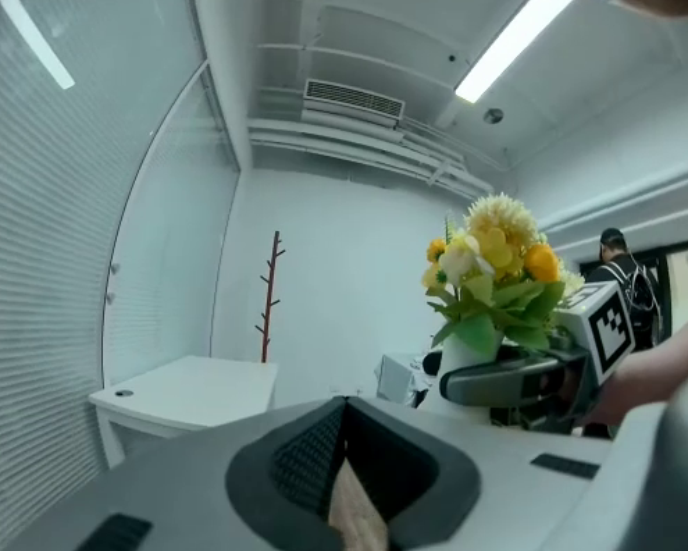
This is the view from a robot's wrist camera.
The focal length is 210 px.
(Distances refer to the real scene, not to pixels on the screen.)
Measured point to point, the point at 313,368 and the point at 432,106 are 10.1 ft apart.
From the lens, the point at 363,354 is about 6.7 ft away.
From where the picture was taken, the point at 363,100 is about 5.3 ft away.
From the viewpoint of this photo, the point at 335,251 is 7.2 ft away.
The camera depth at the point at 371,139 is 6.4 ft.
For the point at 313,368 versus the point at 342,245, the deeper object is the point at 342,245.
The camera depth at the point at 432,106 is 6.3 ft.
